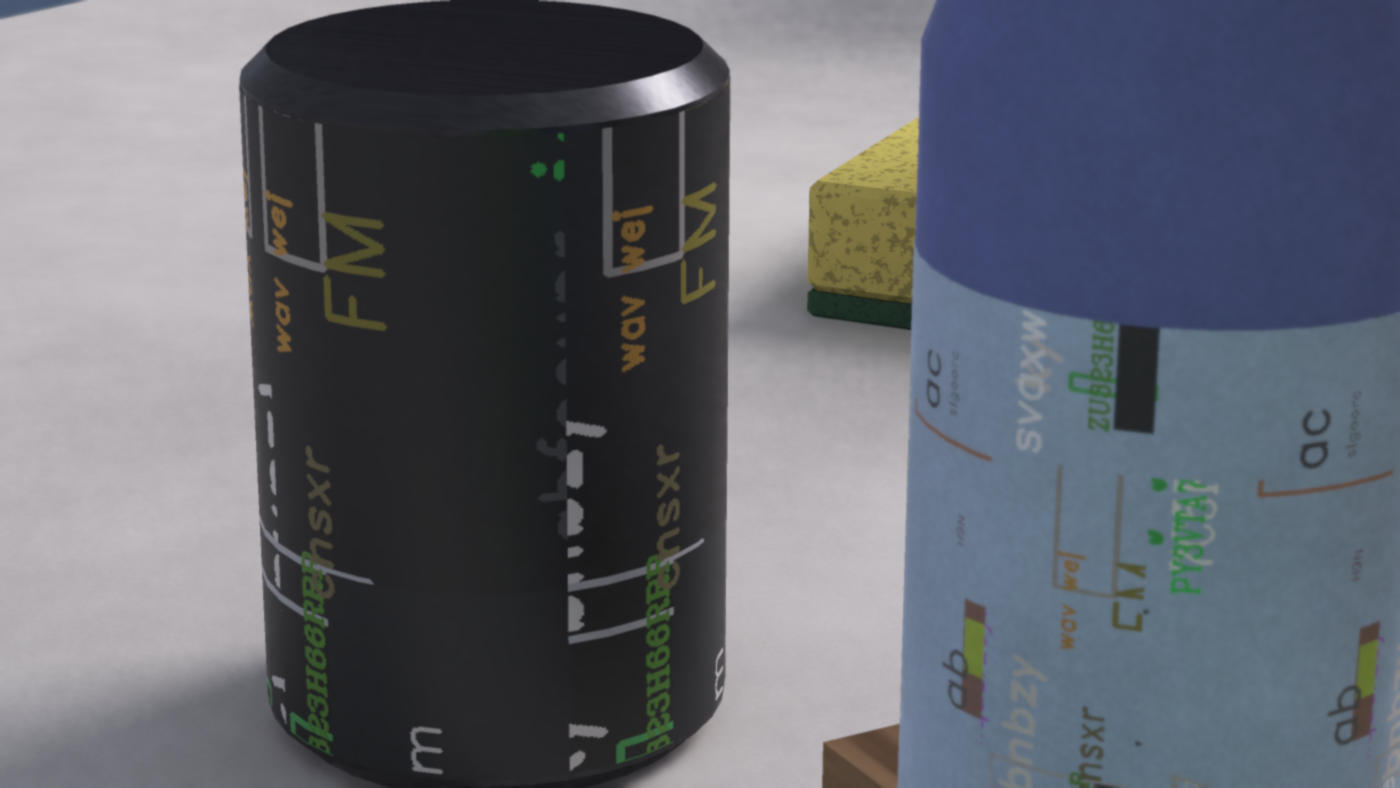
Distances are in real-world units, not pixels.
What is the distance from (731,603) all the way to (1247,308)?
0.767 ft

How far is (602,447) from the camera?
43.6 centimetres

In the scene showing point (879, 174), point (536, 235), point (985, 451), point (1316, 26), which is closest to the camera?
point (1316, 26)

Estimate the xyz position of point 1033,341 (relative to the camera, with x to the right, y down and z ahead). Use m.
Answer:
(0.035, -0.005, 0.310)

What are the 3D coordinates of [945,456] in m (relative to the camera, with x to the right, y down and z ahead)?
(0.027, 0.007, 0.324)

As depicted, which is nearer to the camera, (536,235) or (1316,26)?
(1316,26)

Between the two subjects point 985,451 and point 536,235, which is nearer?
point 985,451

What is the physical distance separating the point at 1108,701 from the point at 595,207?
0.135 m

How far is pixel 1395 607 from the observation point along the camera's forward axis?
32.2 centimetres

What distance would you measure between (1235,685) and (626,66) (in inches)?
6.24

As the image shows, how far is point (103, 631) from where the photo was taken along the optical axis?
51.2 cm

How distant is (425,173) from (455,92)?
12 mm

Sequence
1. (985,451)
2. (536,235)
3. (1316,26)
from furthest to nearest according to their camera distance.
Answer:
(536,235) > (985,451) > (1316,26)

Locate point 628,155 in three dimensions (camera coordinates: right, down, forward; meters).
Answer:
(-0.010, -0.034, 0.424)

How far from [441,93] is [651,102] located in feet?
0.100

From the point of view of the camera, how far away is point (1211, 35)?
29.5 cm

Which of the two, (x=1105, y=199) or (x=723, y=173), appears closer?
(x=1105, y=199)

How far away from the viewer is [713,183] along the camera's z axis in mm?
442

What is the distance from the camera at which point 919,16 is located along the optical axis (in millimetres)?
993

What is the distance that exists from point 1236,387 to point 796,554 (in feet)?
0.812

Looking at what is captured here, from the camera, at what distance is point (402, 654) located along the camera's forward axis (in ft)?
1.454

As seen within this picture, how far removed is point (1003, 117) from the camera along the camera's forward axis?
1.003 feet

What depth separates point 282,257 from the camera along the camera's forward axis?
0.435 metres
